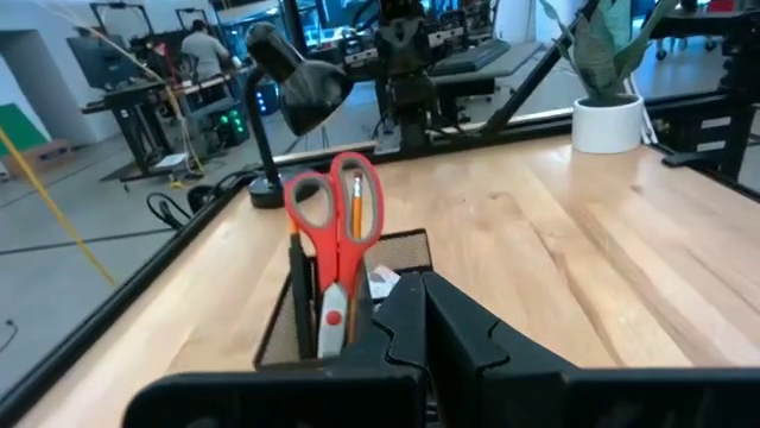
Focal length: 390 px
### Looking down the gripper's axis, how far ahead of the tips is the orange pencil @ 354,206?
approx. 16.9 centimeters

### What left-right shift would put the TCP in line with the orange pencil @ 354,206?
left 3.2 centimeters

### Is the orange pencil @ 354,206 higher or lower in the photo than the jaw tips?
higher

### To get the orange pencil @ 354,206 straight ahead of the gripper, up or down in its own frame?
down

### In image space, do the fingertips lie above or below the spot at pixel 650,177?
below

